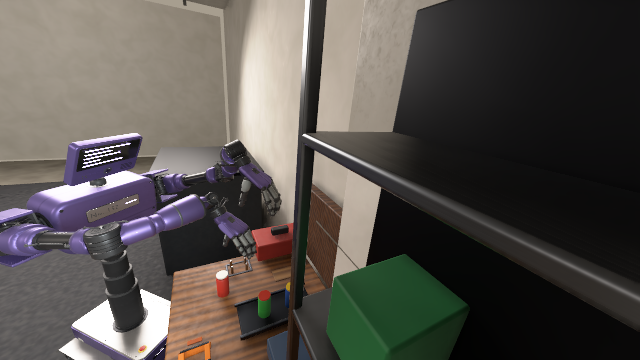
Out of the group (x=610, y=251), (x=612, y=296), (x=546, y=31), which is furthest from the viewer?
(x=546, y=31)

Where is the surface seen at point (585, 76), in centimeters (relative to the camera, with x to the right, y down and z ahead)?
(42.7, -16.6, 36.4)

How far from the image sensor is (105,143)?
1.130m

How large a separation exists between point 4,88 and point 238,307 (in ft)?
24.335

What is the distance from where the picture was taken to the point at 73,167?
1059mm

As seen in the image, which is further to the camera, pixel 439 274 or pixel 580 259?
pixel 439 274

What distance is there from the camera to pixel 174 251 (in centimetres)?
235.9

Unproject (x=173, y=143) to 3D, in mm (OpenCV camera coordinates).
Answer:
(-4111, -1024, 6364)

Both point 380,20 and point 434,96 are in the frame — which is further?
point 380,20

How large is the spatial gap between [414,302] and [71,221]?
5.183 ft

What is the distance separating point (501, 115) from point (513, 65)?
0.094 metres

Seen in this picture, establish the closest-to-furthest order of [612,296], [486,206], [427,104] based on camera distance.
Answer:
[612,296] → [486,206] → [427,104]

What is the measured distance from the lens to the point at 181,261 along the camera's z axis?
2431mm

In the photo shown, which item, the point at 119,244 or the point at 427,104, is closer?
the point at 427,104

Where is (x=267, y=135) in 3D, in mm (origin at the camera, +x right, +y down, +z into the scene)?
(-631, -535, 2728)

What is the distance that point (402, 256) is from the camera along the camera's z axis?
0.722m

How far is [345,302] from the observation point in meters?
0.569

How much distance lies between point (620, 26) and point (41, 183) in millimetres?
6698

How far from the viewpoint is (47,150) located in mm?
5272

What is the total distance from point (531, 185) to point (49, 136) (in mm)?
8202

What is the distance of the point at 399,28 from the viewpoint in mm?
762

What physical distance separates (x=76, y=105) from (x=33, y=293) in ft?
16.793

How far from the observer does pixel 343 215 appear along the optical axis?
1.179 m
